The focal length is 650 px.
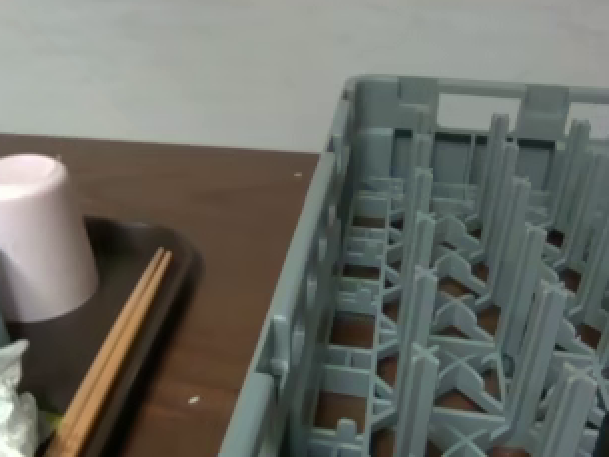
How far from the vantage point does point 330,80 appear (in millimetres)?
591

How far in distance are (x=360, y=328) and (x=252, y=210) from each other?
170 millimetres

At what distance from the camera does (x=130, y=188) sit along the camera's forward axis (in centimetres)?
54.2

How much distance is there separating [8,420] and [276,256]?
8.90 inches

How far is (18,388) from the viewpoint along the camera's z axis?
0.33 meters

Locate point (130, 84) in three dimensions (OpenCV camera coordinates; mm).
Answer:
(-167, -137, 612)

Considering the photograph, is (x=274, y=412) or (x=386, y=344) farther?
(x=386, y=344)

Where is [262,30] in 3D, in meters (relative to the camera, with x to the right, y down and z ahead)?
(-0.038, -0.175, 0.575)

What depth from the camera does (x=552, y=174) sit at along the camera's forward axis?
49.1 cm

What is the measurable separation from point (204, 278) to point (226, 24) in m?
0.26

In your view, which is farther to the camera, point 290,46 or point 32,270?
point 290,46

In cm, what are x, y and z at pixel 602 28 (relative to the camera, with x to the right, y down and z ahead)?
(24.4, -16.4, 54.8)

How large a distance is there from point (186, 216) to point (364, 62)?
0.702 ft

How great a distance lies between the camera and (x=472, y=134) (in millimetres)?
487

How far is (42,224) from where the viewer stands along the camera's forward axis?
13.83 inches

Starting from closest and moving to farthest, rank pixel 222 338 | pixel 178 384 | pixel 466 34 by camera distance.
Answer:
pixel 178 384 → pixel 222 338 → pixel 466 34

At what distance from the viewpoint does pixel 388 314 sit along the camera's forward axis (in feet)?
1.31

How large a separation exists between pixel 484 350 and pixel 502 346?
0.55 inches

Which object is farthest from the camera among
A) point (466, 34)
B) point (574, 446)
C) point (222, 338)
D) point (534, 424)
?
point (466, 34)

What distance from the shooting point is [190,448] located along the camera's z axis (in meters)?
0.31

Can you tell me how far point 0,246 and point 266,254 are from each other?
0.18 metres

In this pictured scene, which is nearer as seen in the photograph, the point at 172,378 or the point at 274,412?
the point at 274,412

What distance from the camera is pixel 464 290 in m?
0.43
